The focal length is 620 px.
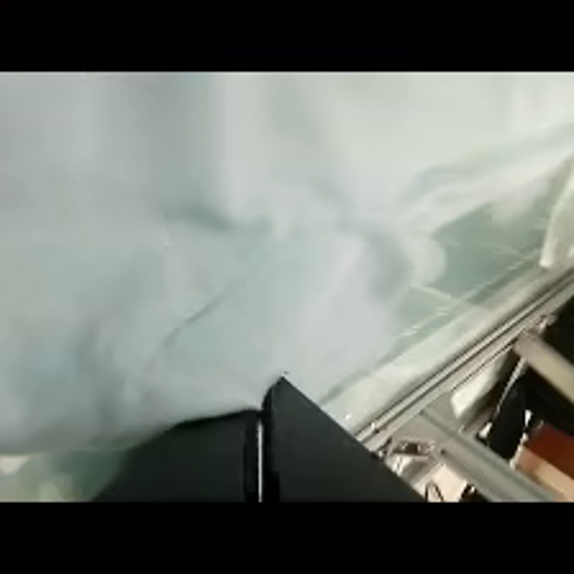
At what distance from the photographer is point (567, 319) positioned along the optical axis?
2.055 ft

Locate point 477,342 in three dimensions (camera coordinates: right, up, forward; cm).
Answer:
(17.6, -3.8, 51.7)

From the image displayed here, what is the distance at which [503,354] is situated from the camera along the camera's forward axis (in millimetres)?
589

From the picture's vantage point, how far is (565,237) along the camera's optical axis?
1.777 ft

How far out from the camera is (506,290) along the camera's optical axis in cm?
49.9

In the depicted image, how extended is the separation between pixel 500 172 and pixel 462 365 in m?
0.197

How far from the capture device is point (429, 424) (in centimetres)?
49.6

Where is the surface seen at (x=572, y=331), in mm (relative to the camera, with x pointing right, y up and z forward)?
(308, -35, 621)

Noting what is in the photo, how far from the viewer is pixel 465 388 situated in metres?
0.552

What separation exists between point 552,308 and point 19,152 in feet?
1.915

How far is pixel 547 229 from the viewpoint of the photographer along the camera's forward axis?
0.494 m

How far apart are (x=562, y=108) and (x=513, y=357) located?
0.309 metres

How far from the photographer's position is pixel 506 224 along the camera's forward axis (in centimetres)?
42.0

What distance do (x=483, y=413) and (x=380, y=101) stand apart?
0.502 meters

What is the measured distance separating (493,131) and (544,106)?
0.181 ft

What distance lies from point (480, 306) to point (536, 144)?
136 mm

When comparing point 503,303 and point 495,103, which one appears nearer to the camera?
point 495,103

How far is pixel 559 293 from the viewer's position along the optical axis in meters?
0.623

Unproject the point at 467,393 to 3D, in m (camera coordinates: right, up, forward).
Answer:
(0.184, -0.089, 0.568)
